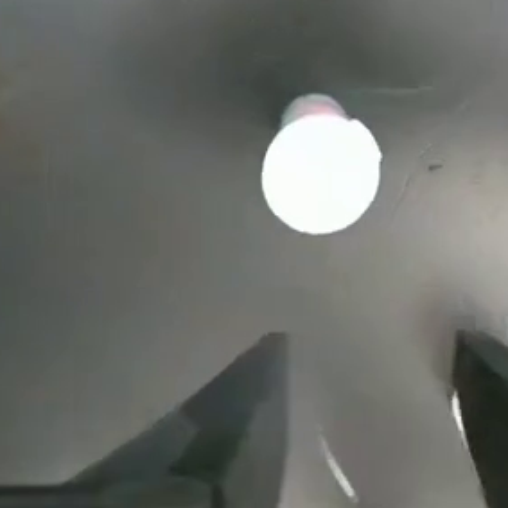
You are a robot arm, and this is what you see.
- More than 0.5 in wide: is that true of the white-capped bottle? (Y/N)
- Y.
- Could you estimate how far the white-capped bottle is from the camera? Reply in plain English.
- Maybe 5.0 in.
